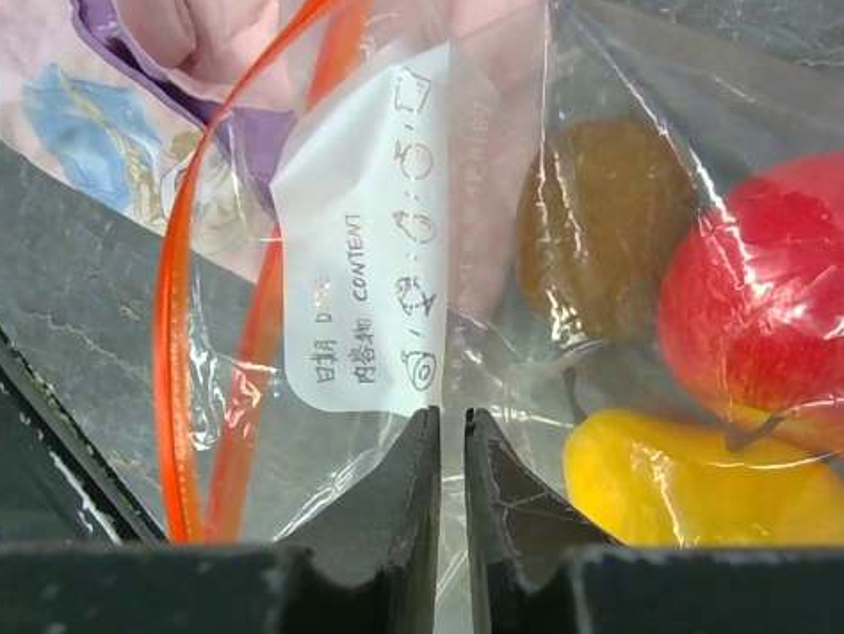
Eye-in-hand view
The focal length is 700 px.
Is the white label at <362, 180> too wide to fit in the gripper, which opens to 2.3 inches? (yes/no) no
is the white label at <362, 180> down or up from the red apple at <837, 301> in the frame up
In this image, would the red apple at <837, 301> be right or left of the white label at <362, 180>? right
